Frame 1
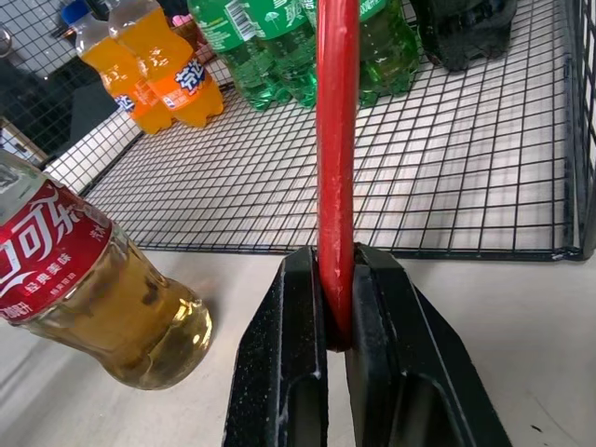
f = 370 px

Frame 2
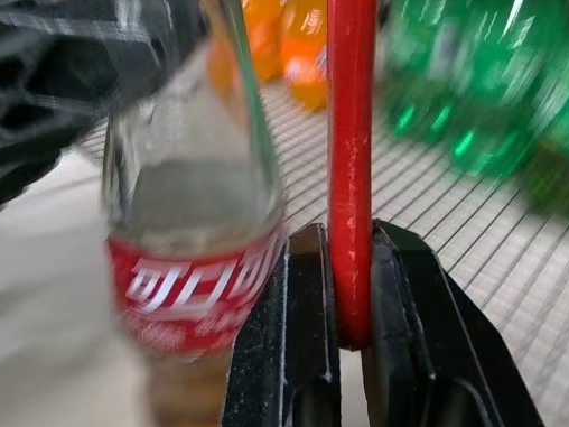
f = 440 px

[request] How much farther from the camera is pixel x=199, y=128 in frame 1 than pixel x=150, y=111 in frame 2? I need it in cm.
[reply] 33.1 cm
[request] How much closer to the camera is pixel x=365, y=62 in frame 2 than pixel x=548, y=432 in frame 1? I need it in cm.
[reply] 3.4 cm
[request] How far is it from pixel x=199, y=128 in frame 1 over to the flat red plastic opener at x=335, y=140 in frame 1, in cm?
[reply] 38.2 cm
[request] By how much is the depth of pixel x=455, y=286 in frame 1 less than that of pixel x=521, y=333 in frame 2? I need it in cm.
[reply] 5.4 cm
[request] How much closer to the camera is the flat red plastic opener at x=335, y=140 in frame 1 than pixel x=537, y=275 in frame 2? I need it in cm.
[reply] 16.2 cm
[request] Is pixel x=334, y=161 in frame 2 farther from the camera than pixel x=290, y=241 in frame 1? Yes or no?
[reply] no
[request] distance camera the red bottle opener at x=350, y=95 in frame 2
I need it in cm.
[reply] 7.2 cm
